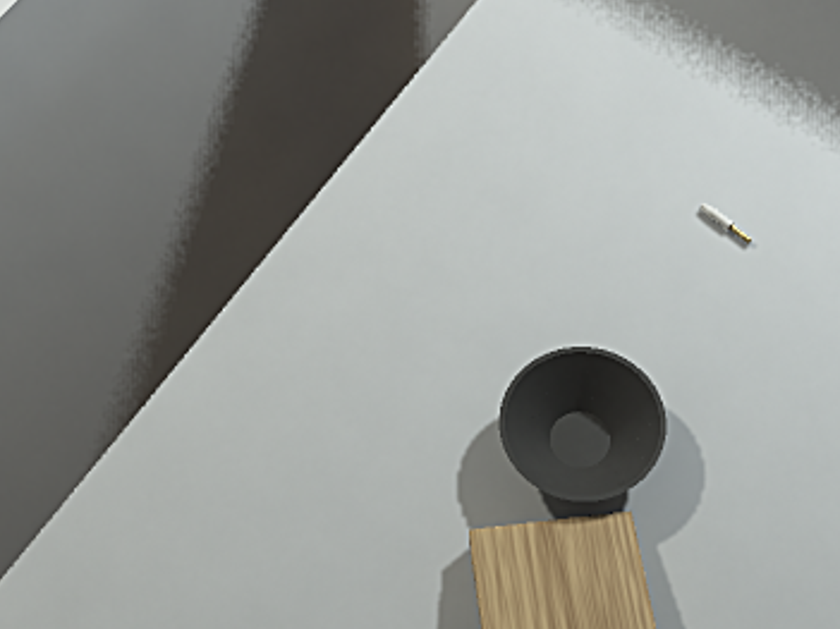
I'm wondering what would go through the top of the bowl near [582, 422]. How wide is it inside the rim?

Around 10.2 centimeters

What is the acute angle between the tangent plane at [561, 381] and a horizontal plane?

Around 44°

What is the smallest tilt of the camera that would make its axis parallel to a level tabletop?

Around 64°

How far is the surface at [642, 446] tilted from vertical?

Around 47°

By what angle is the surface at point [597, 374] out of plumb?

Around 46°

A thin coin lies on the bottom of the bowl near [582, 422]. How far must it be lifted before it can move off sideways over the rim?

Around 3.0 centimeters

